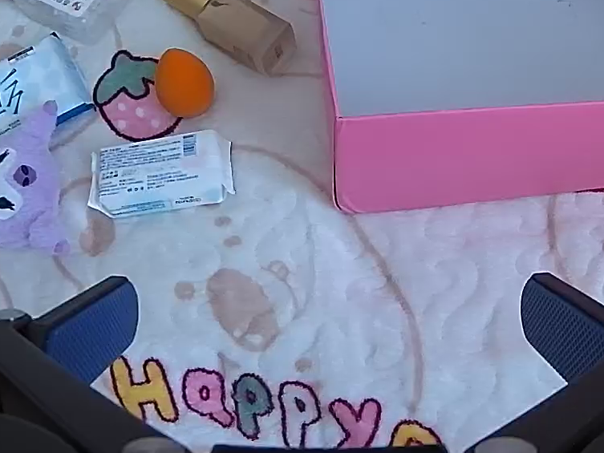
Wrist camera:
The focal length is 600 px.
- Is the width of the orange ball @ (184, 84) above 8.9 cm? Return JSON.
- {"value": false}
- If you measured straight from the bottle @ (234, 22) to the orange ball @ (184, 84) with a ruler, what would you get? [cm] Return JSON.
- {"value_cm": 6.6}
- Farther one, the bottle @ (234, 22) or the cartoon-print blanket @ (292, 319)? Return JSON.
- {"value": "bottle"}
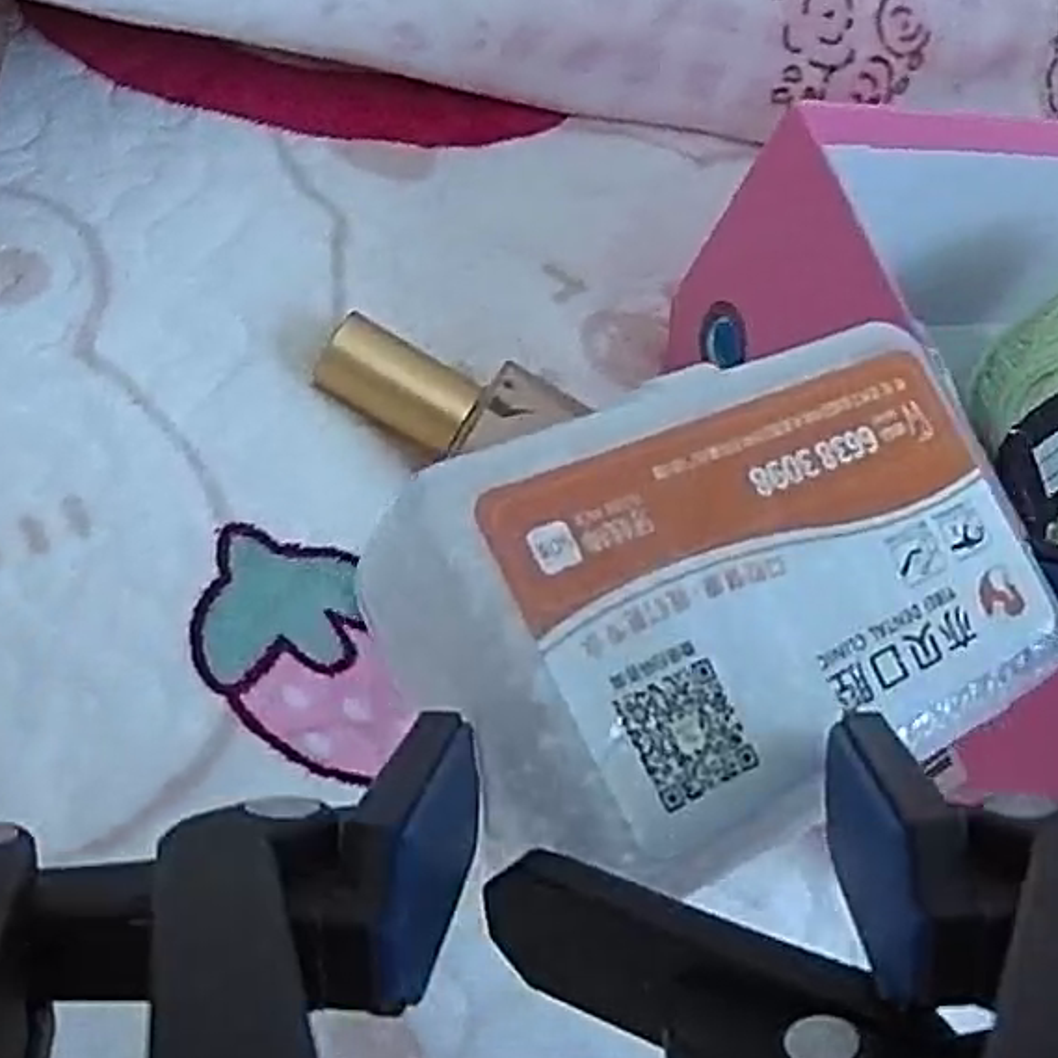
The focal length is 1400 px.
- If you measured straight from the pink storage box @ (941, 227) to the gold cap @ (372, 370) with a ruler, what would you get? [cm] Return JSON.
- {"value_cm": 20.0}
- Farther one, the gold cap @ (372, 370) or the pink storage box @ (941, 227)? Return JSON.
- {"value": "pink storage box"}
